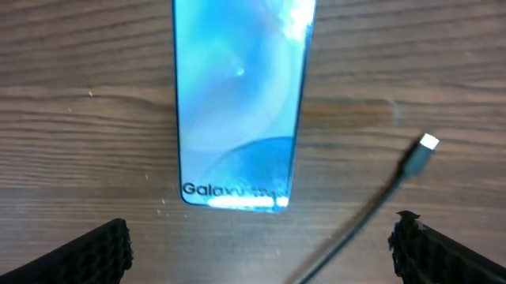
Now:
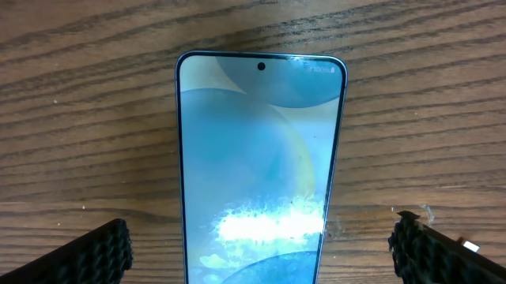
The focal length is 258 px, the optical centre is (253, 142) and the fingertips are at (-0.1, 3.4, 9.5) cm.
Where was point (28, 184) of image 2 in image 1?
[44, 69]
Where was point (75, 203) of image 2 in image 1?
[83, 89]
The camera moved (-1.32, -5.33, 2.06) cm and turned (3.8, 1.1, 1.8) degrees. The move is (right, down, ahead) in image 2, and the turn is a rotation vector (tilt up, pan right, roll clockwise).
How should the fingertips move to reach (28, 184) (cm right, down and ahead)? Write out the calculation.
Same point in image 1: (44, 69)
Lens distortion: small
Without the rotation = (44, 69) rotated by (-3.8, -1.1, -1.8) degrees = (37, 93)
Shift in y = 93 - 184 = -91 px
Pixels from centre = 93 - 142 = -49 px
Depth = (focal length * move down - pixels from centre * move ahead) / shift = (258 * (-5.33) - (-49) * 2.06) / (-91) = (-1375.14 - (-100.94)) / (-91) = -1274.2 / (-91) = 14.0 cm
Right of the camera ≈ -12.4 cm
Down from the camera ≈ 2.3 cm
Offset = (right, down, depth) - fingertips = (-12.4, 2.3, 14.0) - (-0.1, 3.4, 9.5) = (-12.3, -1.1, 4.5) cm
If I closed now, would that point be between the fingertips? no
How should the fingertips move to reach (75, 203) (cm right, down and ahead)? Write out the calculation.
Same point in image 1: (83, 89)
Lens distortion: small
Without the rotation = (83, 89) rotated by (-3.8, -1.1, -1.8) degrees = (76, 111)
Shift in y = 111 - 203 = -92 px
Pixels from centre = 111 - 142 = -31 px
Depth = (focal length * move down - pixels from centre * move ahead) / shift = (258 * (-5.33) - (-31) * 2.06) / (-92) = (-1375.14 - (-63.86)) / (-92) = -1311.28 / (-92) = 14.3 cm
Right of the camera ≈ -10.0 cm
Down from the camera ≈ 3.5 cm
Offset = (right, down, depth) - fingertips = (-10.0, 3.5, 14.3) - (-0.1, 3.4, 9.5) = (-9.9, 0.1, 4.8) cm
If I closed now, would that point be between the fingertips? no
